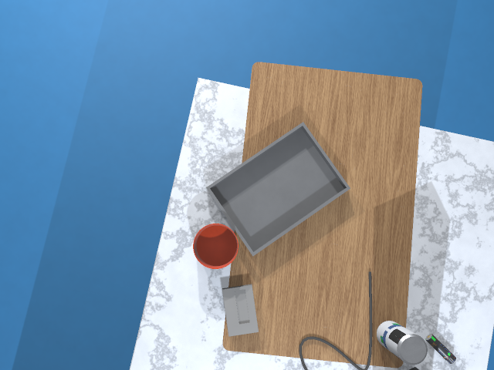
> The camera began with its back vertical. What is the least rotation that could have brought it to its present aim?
84°.
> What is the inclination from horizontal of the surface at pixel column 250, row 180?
0°.
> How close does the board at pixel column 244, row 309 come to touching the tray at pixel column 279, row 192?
5.7 centimeters.
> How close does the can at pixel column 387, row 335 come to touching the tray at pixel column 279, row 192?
25.8 centimeters.
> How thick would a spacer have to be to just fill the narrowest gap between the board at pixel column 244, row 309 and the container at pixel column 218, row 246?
4.4 centimeters.
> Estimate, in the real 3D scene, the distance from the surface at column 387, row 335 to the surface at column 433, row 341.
12.1 centimeters.
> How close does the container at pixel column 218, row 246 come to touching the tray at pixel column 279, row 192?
0.5 centimeters.
